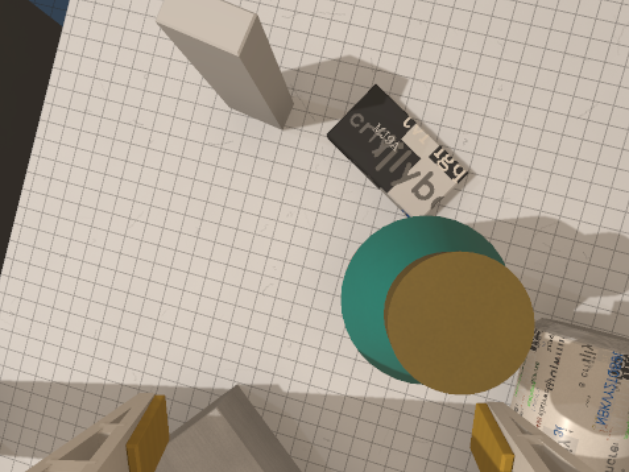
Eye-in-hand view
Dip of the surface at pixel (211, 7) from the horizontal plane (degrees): 0
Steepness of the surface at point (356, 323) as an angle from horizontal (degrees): 67
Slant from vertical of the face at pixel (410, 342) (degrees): 90
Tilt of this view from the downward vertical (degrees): 5
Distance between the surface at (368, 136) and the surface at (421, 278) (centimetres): 15.8
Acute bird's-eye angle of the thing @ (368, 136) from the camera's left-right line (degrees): 45
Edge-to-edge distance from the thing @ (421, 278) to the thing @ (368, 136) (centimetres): 0.5
